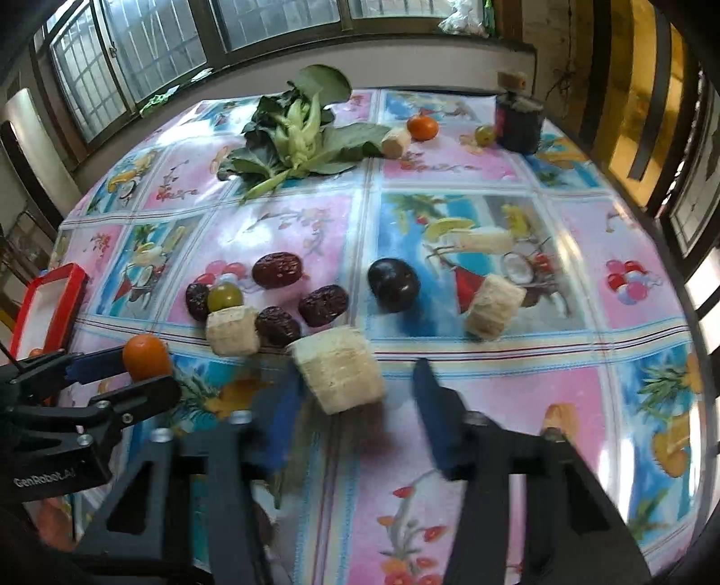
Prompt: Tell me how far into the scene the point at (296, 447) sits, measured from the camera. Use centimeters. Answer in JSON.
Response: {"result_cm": 10.8}

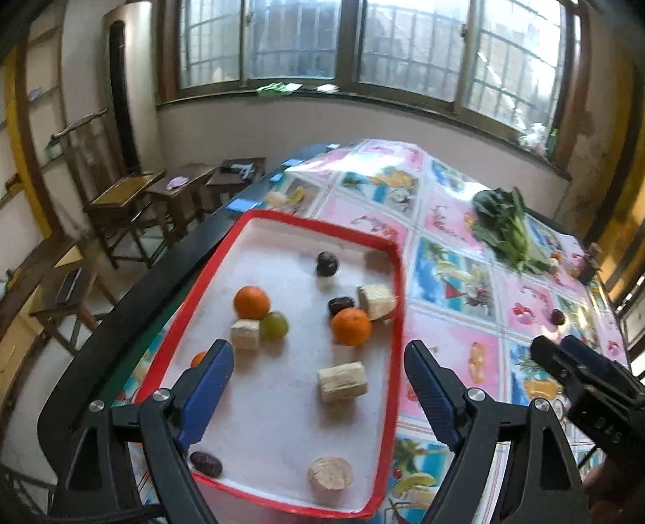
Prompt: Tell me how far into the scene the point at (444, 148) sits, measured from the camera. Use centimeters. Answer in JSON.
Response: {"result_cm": 104.1}

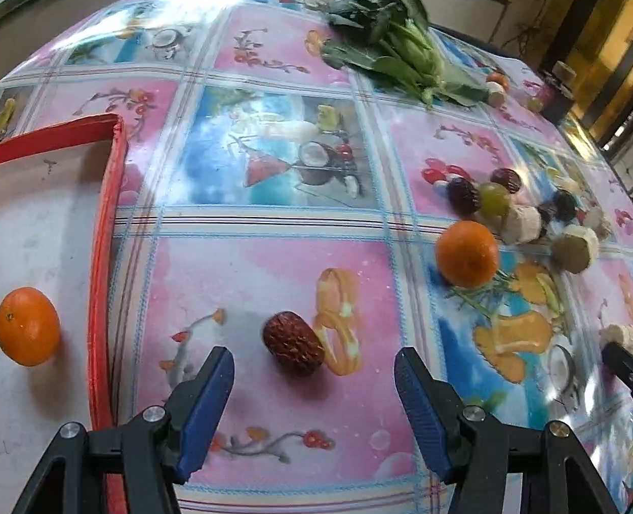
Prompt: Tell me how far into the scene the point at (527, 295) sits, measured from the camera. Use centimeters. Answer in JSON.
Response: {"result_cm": 16.2}

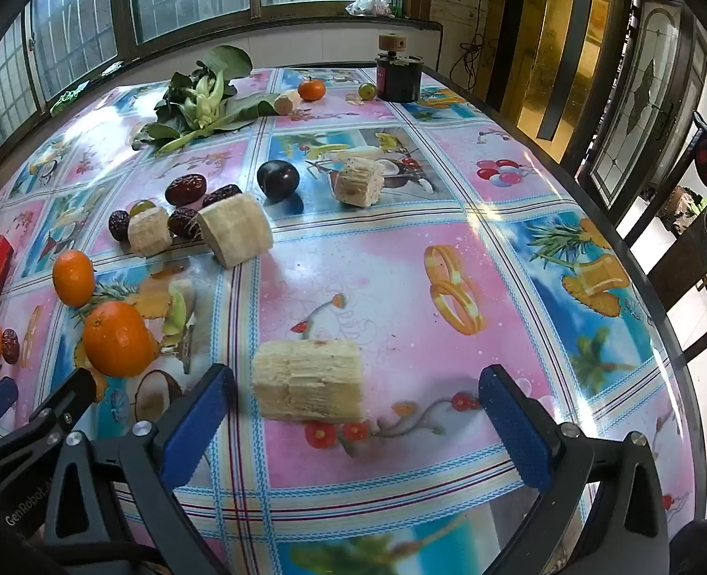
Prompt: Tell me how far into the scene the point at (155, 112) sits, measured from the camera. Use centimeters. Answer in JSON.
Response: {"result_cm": 26.9}

